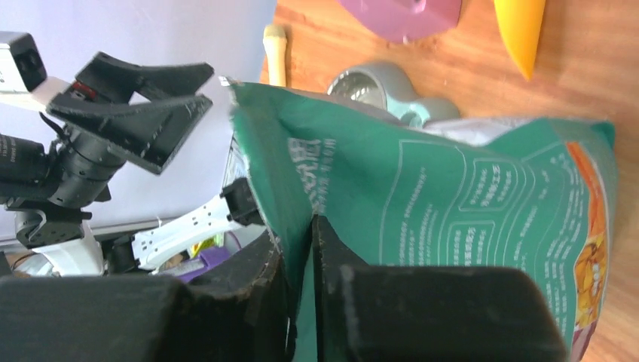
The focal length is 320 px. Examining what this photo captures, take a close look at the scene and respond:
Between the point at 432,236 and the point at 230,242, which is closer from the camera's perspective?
the point at 432,236

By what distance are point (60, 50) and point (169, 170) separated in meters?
0.333

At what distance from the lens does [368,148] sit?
13.6cm

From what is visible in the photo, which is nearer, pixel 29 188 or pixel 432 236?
pixel 432 236

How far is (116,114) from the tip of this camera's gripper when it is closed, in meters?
0.217

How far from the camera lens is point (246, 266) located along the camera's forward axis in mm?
84

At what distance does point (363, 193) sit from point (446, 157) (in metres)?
0.042

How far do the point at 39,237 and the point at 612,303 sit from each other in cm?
60.6

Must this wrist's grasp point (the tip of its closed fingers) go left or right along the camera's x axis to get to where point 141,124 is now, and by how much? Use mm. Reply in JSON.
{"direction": "left", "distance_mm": 152}

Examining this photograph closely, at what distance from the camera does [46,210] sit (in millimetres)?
344

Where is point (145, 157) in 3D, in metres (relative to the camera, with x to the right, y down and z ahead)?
(-0.157, -0.019, 0.295)

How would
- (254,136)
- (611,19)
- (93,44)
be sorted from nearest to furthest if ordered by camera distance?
(254,136) < (611,19) < (93,44)

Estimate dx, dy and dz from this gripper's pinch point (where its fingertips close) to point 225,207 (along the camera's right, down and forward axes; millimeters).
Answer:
(-156, 32, 428)

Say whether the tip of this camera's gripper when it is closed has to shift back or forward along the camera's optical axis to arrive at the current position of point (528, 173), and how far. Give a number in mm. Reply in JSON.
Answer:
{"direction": "forward", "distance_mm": 21}

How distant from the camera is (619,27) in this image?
29.6 cm

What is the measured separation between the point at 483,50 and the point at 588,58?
0.105 m

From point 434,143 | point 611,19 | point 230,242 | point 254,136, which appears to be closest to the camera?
point 254,136

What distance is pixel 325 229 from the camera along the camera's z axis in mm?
118

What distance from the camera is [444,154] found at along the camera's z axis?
14.7 centimetres

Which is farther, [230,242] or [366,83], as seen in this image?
[230,242]

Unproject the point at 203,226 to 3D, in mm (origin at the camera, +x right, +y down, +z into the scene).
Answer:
(-200, 85, 576)

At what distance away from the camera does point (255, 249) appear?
0.327ft

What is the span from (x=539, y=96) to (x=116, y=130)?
424mm

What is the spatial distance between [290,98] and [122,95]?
30.3 centimetres

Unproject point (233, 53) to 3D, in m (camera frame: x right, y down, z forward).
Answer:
(-0.192, -0.292, 0.752)

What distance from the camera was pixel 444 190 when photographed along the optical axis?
15.3 cm

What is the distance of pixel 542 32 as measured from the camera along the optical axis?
13.34 inches
